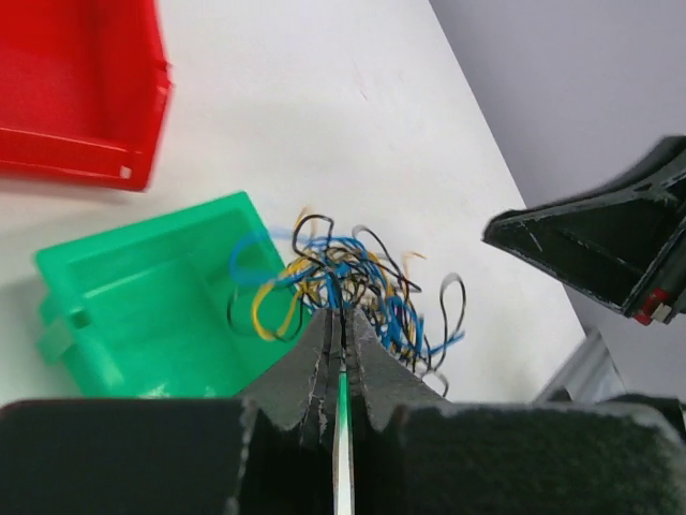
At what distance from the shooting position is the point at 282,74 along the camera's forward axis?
46.2 cm

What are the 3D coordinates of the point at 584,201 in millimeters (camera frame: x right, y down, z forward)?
(131, -31, 250)

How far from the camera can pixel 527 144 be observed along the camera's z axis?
76.6cm

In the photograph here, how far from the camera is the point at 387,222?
487mm

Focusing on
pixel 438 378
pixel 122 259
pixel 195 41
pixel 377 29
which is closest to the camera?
pixel 122 259

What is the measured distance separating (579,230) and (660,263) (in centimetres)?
4.2

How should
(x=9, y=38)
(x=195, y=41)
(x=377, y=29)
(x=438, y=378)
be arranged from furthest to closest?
(x=377, y=29)
(x=438, y=378)
(x=195, y=41)
(x=9, y=38)

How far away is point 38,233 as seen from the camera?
0.270 metres

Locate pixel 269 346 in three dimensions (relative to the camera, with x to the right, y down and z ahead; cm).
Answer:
(-4.9, 5.9, 31.2)

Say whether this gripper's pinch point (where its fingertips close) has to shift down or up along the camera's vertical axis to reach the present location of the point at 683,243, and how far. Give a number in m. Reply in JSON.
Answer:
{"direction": "up", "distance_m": 0.027}

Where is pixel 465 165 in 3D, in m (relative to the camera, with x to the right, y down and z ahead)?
(0.170, -0.127, 0.642)

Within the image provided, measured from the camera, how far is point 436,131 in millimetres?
625

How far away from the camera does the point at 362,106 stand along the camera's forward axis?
535 millimetres

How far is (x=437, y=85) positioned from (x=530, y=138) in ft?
0.649

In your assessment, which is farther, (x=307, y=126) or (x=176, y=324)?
(x=307, y=126)

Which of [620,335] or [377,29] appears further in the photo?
[620,335]

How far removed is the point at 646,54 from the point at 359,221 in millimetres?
505

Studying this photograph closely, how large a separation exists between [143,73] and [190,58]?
126 mm

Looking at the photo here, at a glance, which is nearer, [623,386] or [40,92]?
[40,92]

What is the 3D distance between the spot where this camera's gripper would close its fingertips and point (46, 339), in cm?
17.5

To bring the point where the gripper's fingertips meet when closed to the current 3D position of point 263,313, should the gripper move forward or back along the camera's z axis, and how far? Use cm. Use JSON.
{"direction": "forward", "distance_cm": 14.2}

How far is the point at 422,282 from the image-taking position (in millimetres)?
492

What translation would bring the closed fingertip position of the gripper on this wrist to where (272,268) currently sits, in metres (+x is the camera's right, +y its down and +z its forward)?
(-0.042, -0.013, 0.130)

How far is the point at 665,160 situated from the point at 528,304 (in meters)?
0.397

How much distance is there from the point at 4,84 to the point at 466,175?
0.515 meters

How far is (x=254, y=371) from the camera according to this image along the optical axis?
32.7 centimetres

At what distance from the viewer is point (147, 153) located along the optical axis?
28.3 cm
